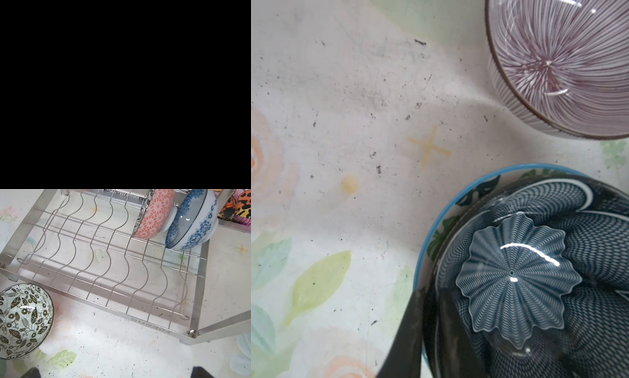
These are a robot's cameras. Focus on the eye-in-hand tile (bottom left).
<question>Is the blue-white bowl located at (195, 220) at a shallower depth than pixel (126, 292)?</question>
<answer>Yes.</answer>
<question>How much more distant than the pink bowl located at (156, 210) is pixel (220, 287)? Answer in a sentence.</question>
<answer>The depth of pixel (220, 287) minus the depth of the pink bowl located at (156, 210) comes out to 0.081 metres.</answer>
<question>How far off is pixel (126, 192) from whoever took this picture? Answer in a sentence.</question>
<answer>The estimated depth of pixel (126, 192) from the camera is 0.384 metres.</answer>
